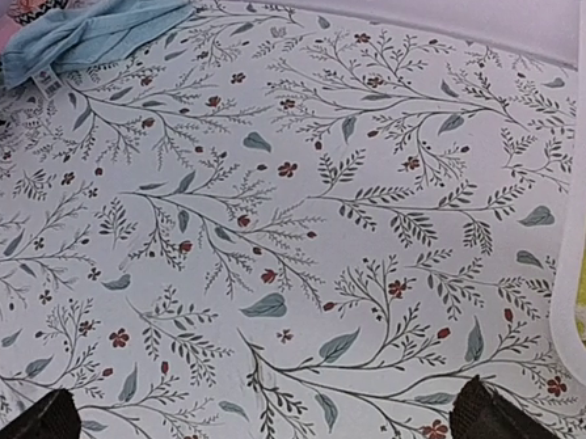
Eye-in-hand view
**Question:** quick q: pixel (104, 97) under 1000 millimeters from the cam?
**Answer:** yes

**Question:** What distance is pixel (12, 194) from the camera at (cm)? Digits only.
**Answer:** 43.3

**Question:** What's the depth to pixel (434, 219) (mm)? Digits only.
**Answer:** 339

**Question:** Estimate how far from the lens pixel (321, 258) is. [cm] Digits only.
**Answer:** 33.9

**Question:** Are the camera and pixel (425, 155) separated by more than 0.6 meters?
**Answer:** no

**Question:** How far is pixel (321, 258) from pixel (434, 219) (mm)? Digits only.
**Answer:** 94

